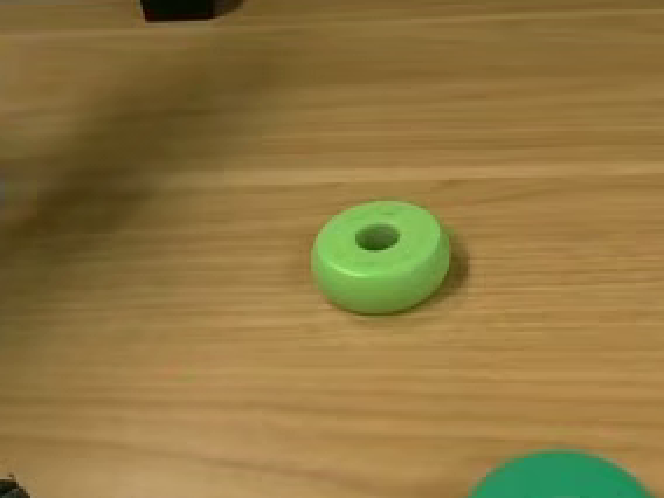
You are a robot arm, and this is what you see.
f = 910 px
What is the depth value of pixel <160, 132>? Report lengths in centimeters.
48.1 centimetres
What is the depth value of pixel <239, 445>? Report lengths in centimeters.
30.6 centimetres
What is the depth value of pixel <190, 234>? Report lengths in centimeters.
40.5 centimetres
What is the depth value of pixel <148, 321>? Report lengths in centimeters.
36.3 centimetres
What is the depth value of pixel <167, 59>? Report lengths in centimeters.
55.2 centimetres
